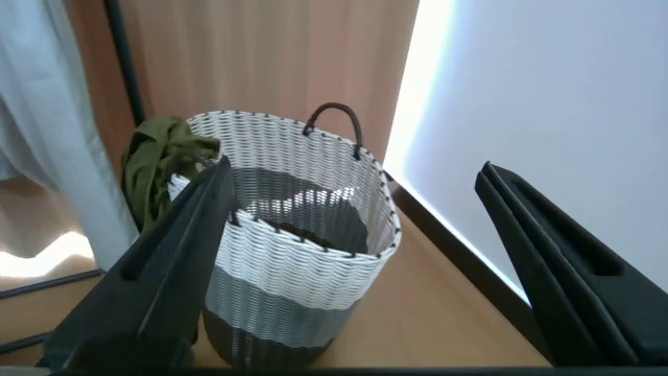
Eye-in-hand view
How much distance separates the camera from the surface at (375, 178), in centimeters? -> Approx. 62.8 centimeters.
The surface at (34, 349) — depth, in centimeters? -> Approx. 69.9 centimeters.
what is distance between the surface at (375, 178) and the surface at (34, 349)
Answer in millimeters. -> Approx. 795 millimeters.
